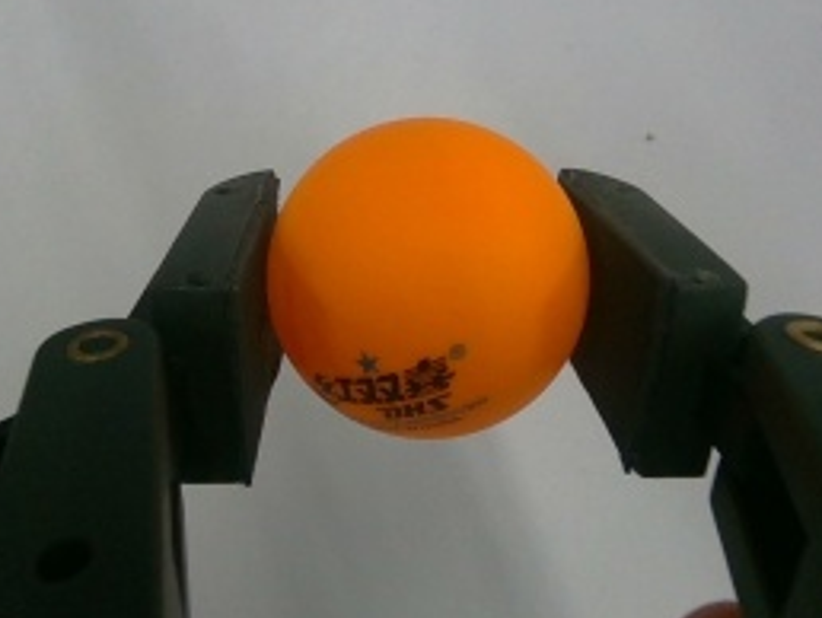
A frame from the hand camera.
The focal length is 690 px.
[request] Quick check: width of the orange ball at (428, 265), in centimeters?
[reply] About 4.2 centimeters.
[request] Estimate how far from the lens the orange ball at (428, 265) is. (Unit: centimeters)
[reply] 8.2 centimeters, roughly.
